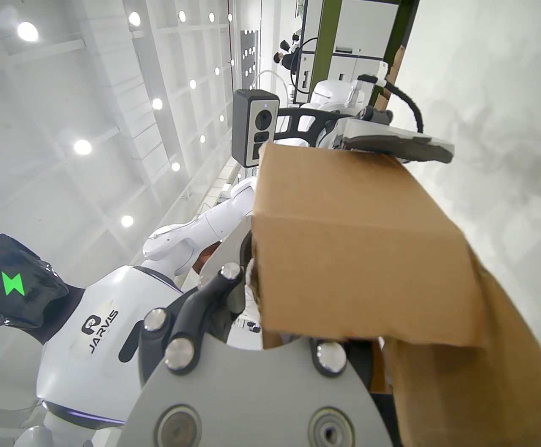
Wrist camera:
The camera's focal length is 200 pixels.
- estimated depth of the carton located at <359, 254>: 0.2 ft.
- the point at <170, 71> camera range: 13.7 ft.
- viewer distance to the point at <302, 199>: 0.3 ft.
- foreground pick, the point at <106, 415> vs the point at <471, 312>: The point at <471, 312>.
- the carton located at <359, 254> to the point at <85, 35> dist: 16.9 ft.
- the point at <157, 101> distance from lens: 13.8 ft.
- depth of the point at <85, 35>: 9.7 ft.
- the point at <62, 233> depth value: 10.6 ft.
